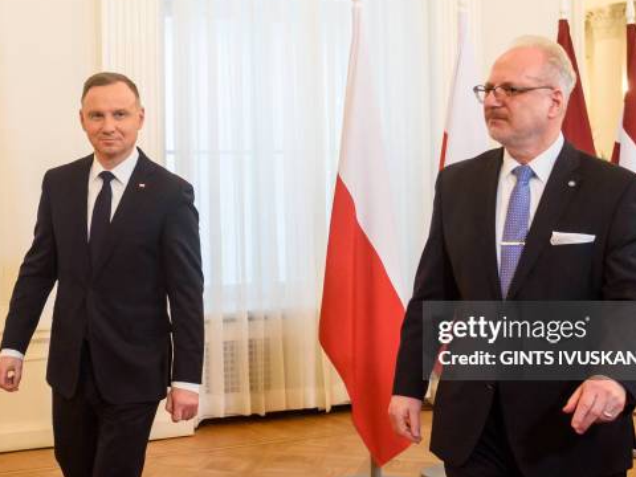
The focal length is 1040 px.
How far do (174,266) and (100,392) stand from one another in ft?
1.44

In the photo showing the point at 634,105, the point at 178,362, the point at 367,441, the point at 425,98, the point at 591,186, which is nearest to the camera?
the point at 591,186

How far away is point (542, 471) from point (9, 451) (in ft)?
14.5

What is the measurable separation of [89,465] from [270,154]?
3916 millimetres

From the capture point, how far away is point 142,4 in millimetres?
6298

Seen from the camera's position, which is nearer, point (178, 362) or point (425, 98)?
point (178, 362)

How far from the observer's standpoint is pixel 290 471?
5.56 m

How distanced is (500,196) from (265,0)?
4583 mm

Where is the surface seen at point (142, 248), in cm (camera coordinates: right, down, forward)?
(-54, 3, 323)

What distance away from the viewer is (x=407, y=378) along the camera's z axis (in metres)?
2.59

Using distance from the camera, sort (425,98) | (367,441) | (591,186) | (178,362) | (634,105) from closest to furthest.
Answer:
(591,186) < (178,362) < (367,441) < (634,105) < (425,98)

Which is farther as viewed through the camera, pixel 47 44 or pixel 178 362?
pixel 47 44

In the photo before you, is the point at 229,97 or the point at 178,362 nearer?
the point at 178,362

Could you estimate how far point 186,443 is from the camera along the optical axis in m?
6.27

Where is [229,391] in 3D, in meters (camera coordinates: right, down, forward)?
(-0.58, 1.01, 6.82)

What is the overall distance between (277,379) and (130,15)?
2.51 meters

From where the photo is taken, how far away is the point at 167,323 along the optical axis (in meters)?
3.29

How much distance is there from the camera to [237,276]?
679 centimetres

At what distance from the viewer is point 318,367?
276 inches

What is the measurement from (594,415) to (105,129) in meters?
1.81

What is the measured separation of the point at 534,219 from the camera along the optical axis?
2439 millimetres

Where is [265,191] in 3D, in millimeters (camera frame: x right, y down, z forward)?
(-345, -310, 6858)

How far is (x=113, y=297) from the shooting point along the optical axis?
10.4 ft
